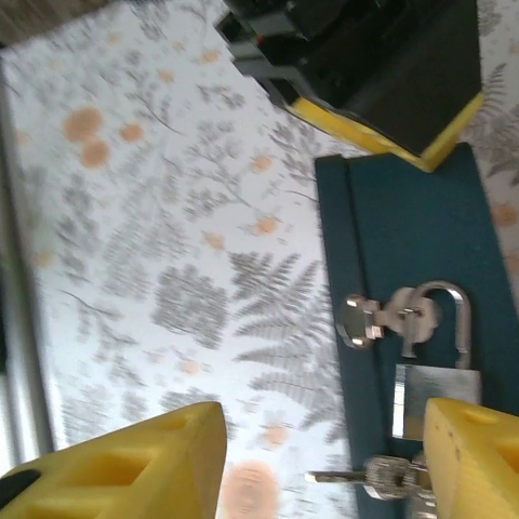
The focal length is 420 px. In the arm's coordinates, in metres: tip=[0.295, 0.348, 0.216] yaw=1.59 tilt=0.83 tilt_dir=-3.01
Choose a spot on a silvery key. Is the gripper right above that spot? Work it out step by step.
Silvery key: pixel (375, 474)
Where the gripper would land: (346, 424)
Offset right in the image: about 0.010 m
Offset up in the image: about -0.017 m
Image right, in the arm's axes = (cos(yaw), sin(yaw)) = (cos(1.59), sin(1.59)) = (-0.019, 1.000)
Image up, in the arm's axes = (-sin(yaw), cos(yaw)) = (-1.000, -0.019)
Move = offset right * image right + offset up * image up = 0.010 * (-0.019, 1.000) + (-0.017) * (-1.000, -0.019) = (0.017, 0.010) m
Goal = tip + move = (0.295, 0.348) + (0.017, 0.010) = (0.312, 0.358) m
Distance to move = sqrt(0.017^2 + 0.010^2) = 0.01972 m
Lined up (within 0.02 m)? 0.01972 < 0.02, so yes
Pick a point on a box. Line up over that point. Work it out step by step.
Box: pixel (426, 238)
Where the gripper would land: (346, 424)
Offset right in the image: about 0.037 m
Offset up in the image: about 0.074 m
Image right, in the arm's axes = (cos(yaw), sin(yaw)) = (cos(1.59), sin(1.59)) = (-0.019, 1.000)
Image up, in the arm's axes = (-sin(yaw), cos(yaw)) = (-1.000, -0.019)
Move = offset right * image right + offset up * image up = 0.037 * (-0.019, 1.000) + 0.074 * (-1.000, -0.019) = (-0.075, 0.036) m
Goal = tip + move = (0.295, 0.348) + (-0.075, 0.036) = (0.220, 0.384) m
Distance to move = sqrt((-0.075)^2 + 0.036^2) = 0.083 m
Already lined up (within 0.02 m)? 0.083 >= 0.02, so no
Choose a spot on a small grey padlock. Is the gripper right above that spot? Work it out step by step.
Small grey padlock: pixel (430, 382)
Where the gripper would land: (346, 424)
Offset right in the image: about 0.031 m
Offset up in the image: about 0.014 m
Image right, in the arm's axes = (cos(yaw), sin(yaw)) = (cos(1.59), sin(1.59)) = (-0.019, 1.000)
Image up, in the arm's axes = (-sin(yaw), cos(yaw)) = (-1.000, -0.019)
Move = offset right * image right + offset up * image up = 0.031 * (-0.019, 1.000) + 0.014 * (-1.000, -0.019) = (-0.015, 0.031) m
Goal = tip + move = (0.295, 0.348) + (-0.015, 0.031) = (0.280, 0.379) m
Distance to move = sqrt((-0.015)^2 + 0.031^2) = 0.034 m
Lined up (within 0.02 m)? 0.034 >= 0.02, so no
